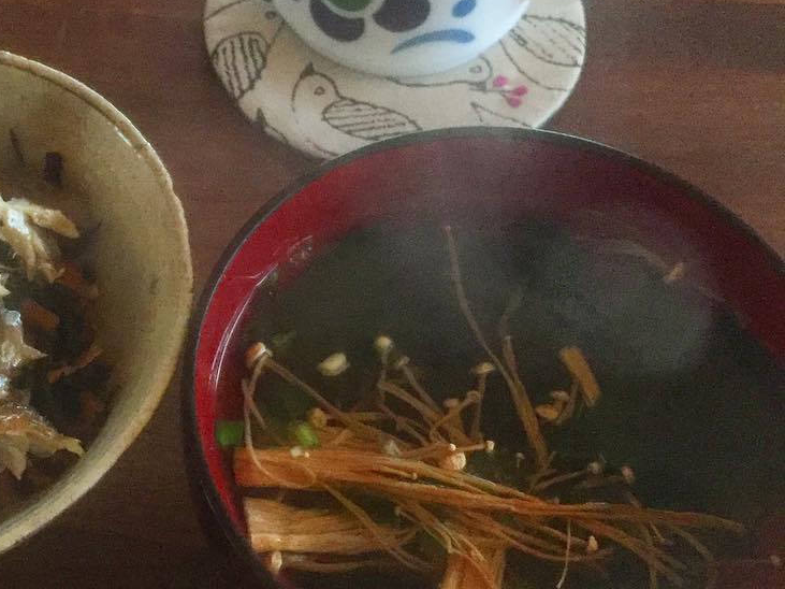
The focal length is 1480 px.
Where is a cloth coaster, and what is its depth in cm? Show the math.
Location: (365, 99)
Edge pixels: (213, 57), (573, 85)
Size in the image = √((573 − 213)² + (85 − 57)²) = 361 px
Actual size ≈ 10.2 cm
Distance from the camera = focal length × actual size ÷ size in the image = 1480 × 10.2 ÷ 361 = 41.8 cm
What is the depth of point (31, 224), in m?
0.36
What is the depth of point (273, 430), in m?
0.34
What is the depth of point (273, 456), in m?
0.33
